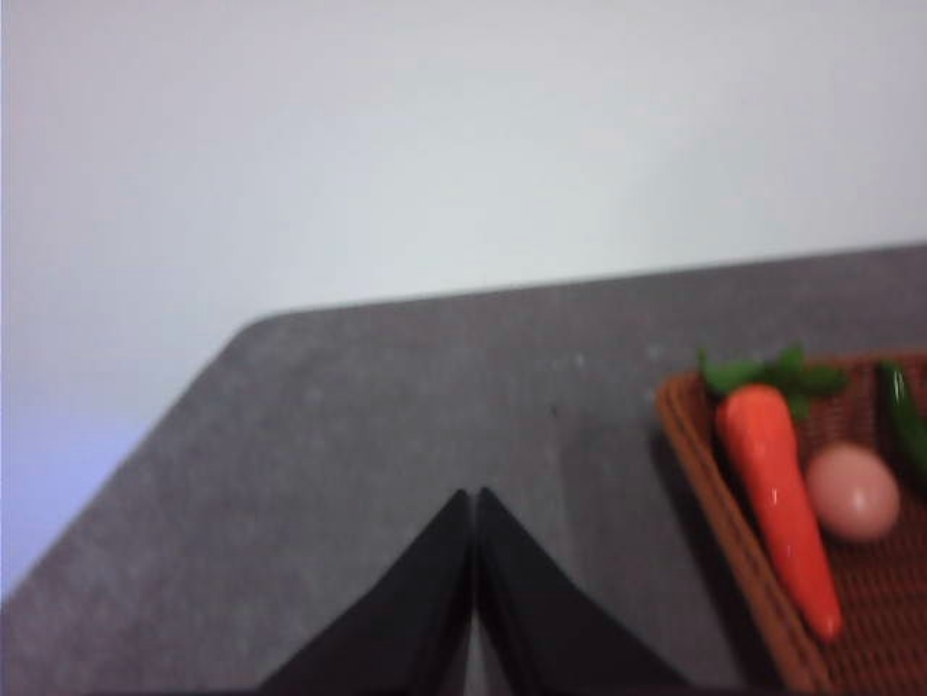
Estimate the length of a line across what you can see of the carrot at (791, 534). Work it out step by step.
Actual size ≈ 13.9 cm
Opposite edges: (743, 388), (827, 641)
Size in pixels = √((827 − 743)² + (641 − 388)²) = 267 px
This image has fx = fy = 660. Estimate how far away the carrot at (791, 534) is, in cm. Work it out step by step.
Depth = focal length × actual size ÷ size in pixels = 660 × 13.9 ÷ 267 = 34.4 cm
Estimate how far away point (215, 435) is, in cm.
56.0
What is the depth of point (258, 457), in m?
0.520
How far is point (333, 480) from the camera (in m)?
0.479
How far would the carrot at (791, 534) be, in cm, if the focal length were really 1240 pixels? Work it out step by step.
Depth = focal length × actual size ÷ size in pixels = 1240 × 13.9 ÷ 267 = 64.6 cm
